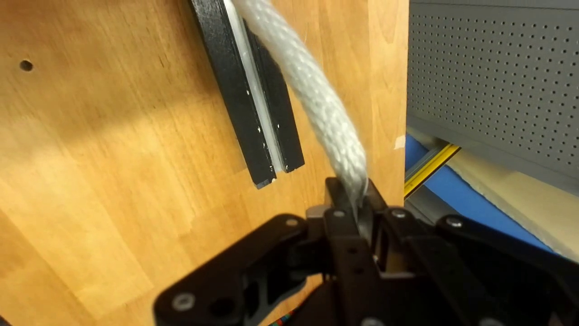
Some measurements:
A string stretched from the surface at column 398, row 21 to the surface at column 557, row 68 would measure 24 in.
From the viewpoint of this photo, the surface at column 77, row 91 is 12 in away.
The surface at column 374, row 140 and the surface at column 255, row 170 are 10 in apart.
